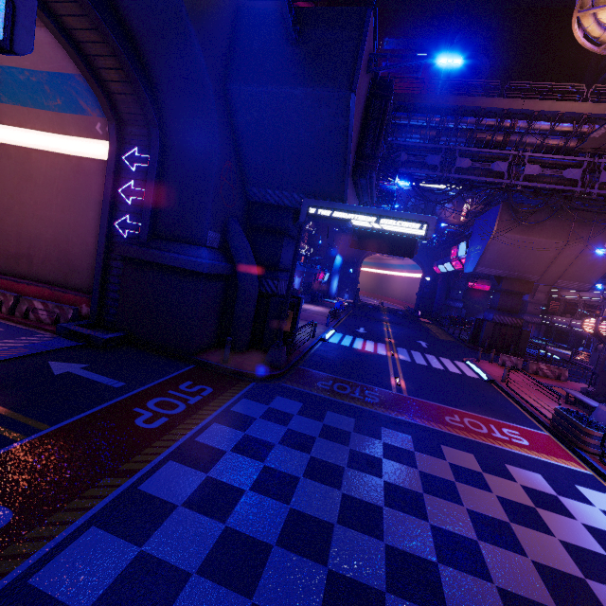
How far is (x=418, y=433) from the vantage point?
9.98 meters

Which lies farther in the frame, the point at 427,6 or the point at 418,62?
the point at 427,6

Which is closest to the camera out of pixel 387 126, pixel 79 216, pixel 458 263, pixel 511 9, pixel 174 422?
pixel 174 422

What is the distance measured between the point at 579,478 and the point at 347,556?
8.61 meters

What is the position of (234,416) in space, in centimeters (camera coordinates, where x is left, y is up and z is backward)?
(200, -330, -883)

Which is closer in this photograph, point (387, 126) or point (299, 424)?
point (299, 424)

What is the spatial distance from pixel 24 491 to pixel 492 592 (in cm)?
796

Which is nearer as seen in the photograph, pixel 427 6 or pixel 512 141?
pixel 512 141

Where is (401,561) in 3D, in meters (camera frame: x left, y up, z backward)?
(-1.68, -4.42, -5.19)

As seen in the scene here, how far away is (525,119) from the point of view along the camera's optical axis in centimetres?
2292

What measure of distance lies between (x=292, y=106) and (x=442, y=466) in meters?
13.0

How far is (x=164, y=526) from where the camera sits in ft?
16.3

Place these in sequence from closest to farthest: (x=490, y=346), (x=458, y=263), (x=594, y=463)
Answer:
1. (x=594, y=463)
2. (x=490, y=346)
3. (x=458, y=263)

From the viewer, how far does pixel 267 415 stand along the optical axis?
30.3 feet

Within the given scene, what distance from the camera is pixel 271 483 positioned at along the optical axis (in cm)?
643

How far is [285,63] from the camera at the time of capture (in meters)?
11.0

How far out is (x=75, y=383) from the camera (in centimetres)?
895

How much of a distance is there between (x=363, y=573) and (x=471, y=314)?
62.0 m

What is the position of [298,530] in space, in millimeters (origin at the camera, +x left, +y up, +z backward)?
(76, -4057, -5398)

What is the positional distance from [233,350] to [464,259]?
33.5 meters

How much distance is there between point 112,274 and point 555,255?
34045 millimetres

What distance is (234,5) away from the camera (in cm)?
1110

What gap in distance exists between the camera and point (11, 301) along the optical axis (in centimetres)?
1334
